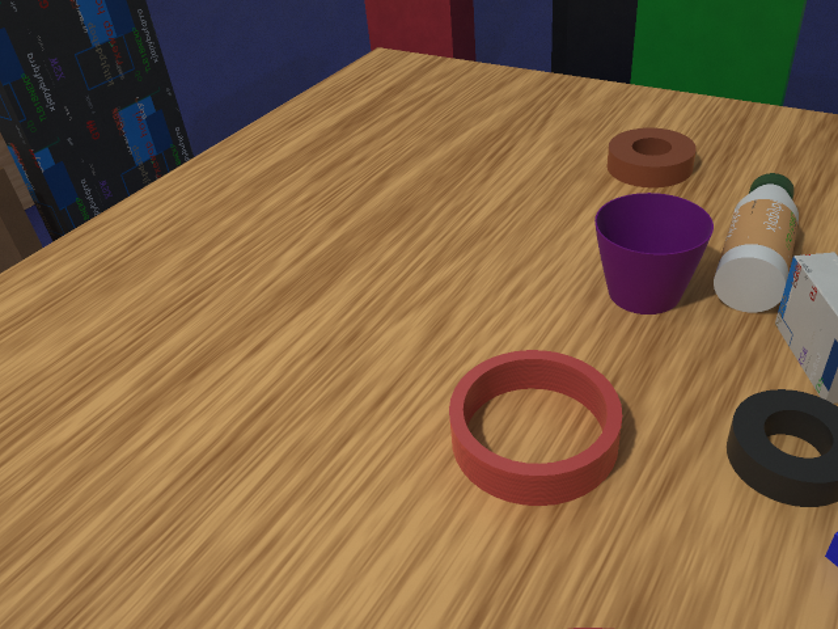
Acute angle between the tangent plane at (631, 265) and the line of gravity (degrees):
11
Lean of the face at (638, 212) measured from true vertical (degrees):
11
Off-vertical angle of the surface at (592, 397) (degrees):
0
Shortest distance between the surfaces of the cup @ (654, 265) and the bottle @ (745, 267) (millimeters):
12
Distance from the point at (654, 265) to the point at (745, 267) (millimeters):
62
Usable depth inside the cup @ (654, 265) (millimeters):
52
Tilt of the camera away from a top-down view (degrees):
51
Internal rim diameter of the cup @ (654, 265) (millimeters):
69
